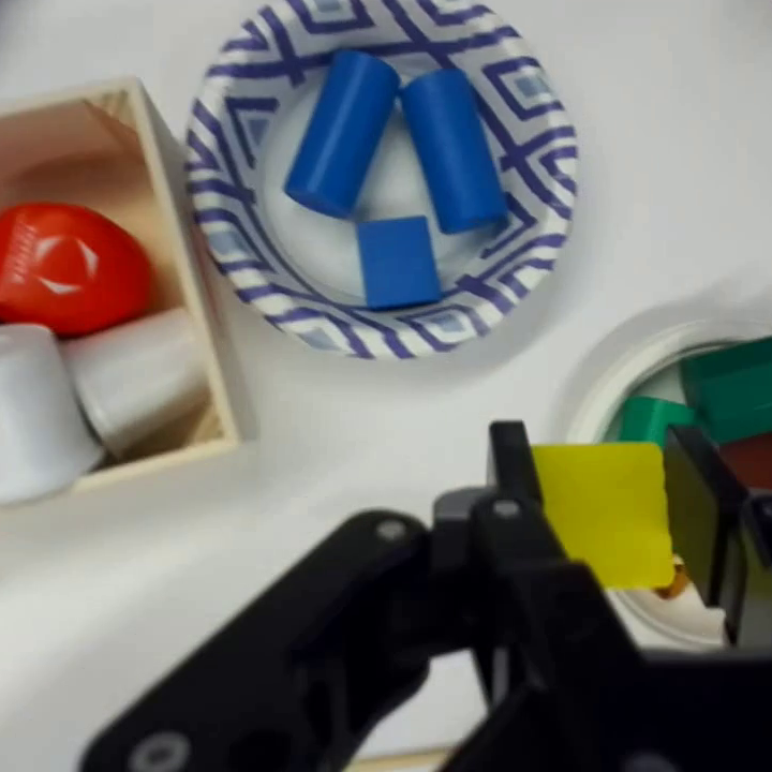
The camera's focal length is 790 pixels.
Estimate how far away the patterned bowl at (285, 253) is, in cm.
30.8
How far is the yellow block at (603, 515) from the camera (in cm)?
17.6
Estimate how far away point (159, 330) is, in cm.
29.4
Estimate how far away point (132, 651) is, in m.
0.324
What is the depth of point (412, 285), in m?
0.325
